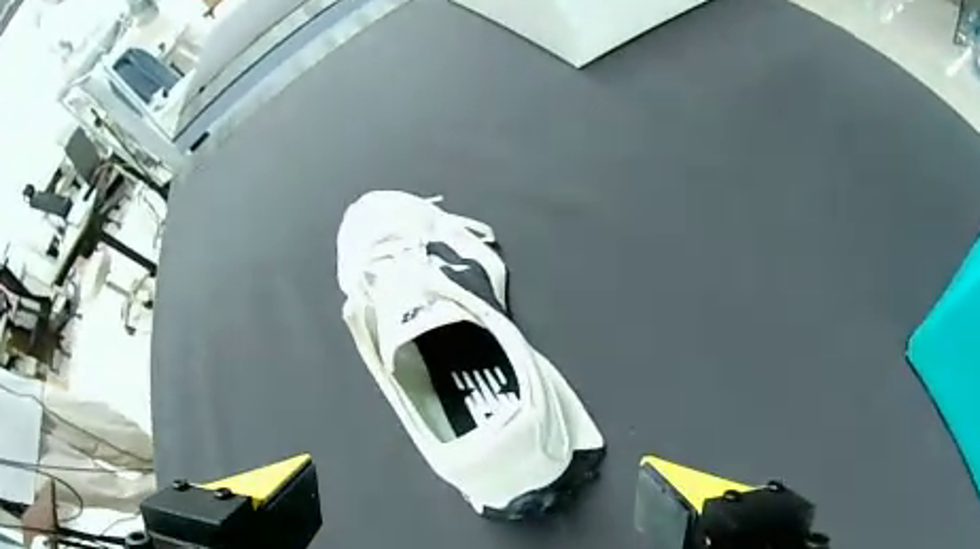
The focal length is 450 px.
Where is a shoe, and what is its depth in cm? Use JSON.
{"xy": [486, 444], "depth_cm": 19.1}
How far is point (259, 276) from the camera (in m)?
0.472
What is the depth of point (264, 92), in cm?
76.6
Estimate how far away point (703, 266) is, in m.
0.284
